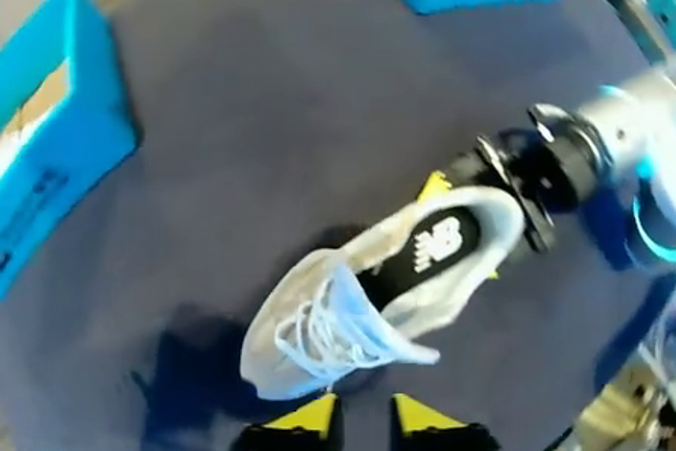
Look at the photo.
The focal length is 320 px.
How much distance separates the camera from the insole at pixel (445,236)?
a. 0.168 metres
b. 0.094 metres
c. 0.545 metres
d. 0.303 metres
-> d. 0.303 metres
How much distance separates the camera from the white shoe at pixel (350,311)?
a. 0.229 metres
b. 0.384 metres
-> a. 0.229 metres
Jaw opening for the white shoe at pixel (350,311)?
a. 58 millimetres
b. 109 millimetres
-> b. 109 millimetres
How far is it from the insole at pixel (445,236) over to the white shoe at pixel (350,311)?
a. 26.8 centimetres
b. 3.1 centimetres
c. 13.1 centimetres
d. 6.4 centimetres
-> c. 13.1 centimetres
